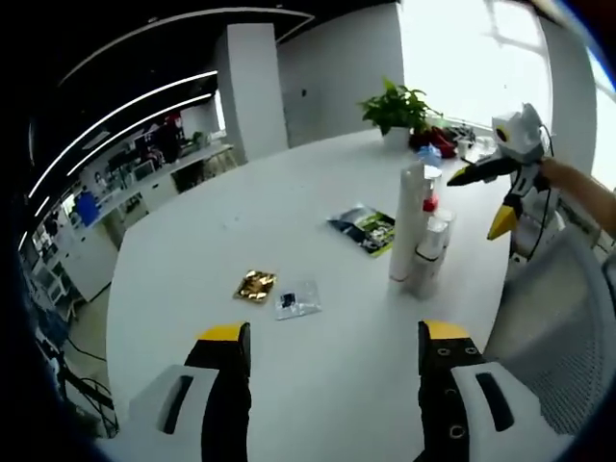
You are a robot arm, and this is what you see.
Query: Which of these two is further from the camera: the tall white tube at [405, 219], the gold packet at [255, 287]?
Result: Farther: the gold packet
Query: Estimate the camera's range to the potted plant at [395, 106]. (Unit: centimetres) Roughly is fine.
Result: Maybe 80 centimetres.
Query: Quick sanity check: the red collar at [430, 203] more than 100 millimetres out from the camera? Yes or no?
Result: yes
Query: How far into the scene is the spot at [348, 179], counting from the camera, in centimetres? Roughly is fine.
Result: 64 centimetres or so.
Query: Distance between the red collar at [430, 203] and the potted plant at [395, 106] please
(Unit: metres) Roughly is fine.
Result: Estimated: 0.84 metres.
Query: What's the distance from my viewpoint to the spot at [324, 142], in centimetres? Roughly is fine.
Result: Around 119 centimetres.
